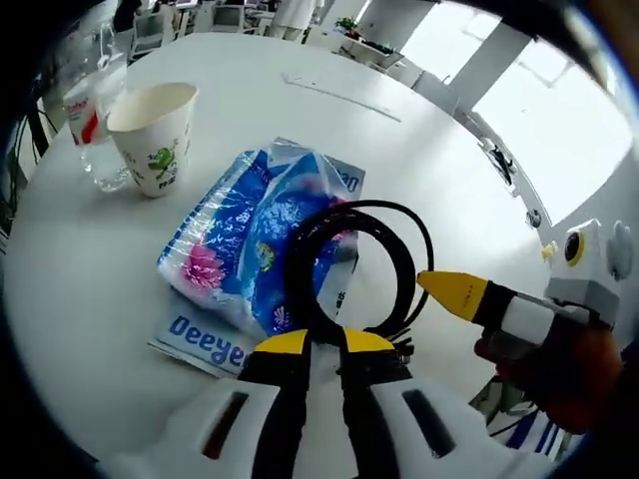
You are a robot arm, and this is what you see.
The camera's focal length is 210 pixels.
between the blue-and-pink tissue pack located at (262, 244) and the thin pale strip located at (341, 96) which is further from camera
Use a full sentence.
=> Of the blue-and-pink tissue pack located at (262, 244) and the thin pale strip located at (341, 96), the one sitting further away is the thin pale strip.
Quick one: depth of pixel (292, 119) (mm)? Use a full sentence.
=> In camera coordinates, pixel (292, 119) has a depth of 262 mm.
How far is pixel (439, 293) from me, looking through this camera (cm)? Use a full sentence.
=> In this image, the depth of pixel (439, 293) is roughly 10.8 cm.
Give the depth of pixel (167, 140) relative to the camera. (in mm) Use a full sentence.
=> Along the camera's viewing axis, pixel (167, 140) is 101 mm out.
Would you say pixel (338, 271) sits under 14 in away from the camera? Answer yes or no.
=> yes
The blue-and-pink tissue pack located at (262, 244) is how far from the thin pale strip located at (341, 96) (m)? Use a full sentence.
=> The straight-line distance between the thin pale strip located at (341, 96) and the blue-and-pink tissue pack located at (262, 244) is 0.402 m.
